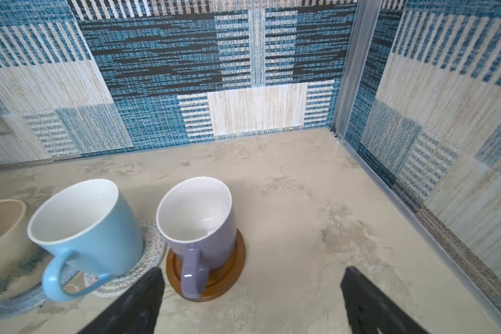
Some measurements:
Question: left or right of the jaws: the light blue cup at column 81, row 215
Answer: left

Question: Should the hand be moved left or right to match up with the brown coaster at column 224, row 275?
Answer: left

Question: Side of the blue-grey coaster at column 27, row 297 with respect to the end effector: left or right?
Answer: left

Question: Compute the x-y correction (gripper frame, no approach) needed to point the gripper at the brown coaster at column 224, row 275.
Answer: 3.5 cm to the left; 14.3 cm down

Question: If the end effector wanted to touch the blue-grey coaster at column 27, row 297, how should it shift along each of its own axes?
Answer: 28.6 cm to the left; 16.2 cm down; 9.5 cm forward

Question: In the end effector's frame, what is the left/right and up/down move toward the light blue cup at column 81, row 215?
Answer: 21.6 cm to the left; 7.4 cm down

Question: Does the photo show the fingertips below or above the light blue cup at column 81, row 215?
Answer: below

